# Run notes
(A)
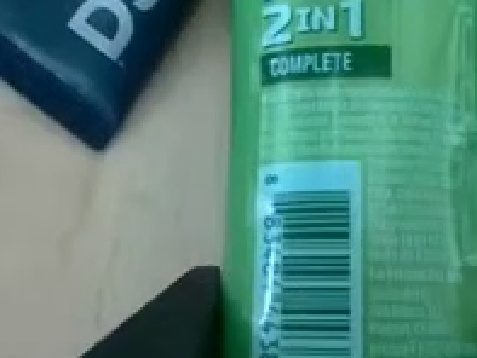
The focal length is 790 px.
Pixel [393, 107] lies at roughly 90mm from the camera.
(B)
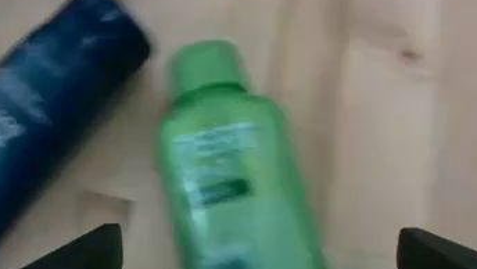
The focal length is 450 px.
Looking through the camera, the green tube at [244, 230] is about 102mm away.
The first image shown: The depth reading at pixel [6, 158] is 122mm.
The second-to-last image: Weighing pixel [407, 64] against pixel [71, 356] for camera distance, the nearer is pixel [407, 64].
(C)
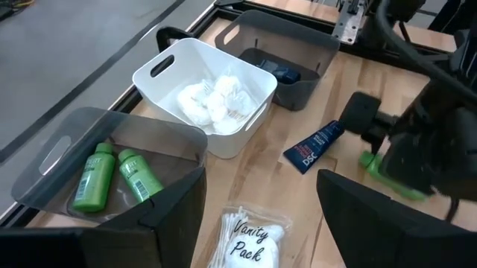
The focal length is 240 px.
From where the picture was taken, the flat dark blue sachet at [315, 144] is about 380mm away.
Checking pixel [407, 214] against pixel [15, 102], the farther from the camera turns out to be pixel [15, 102].
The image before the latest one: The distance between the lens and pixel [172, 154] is 111mm.
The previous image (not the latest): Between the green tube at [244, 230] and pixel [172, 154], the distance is 26mm.
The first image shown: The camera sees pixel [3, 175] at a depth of 121mm.
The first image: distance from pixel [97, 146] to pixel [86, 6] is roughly 21mm
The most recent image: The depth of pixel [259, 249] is 284mm.
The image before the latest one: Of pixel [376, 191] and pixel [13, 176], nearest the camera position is pixel [13, 176].
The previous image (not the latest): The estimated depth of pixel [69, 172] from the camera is 133mm.
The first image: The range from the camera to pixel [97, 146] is 121mm.
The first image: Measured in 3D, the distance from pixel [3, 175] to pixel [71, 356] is 30mm.
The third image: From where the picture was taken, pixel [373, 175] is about 365mm away.
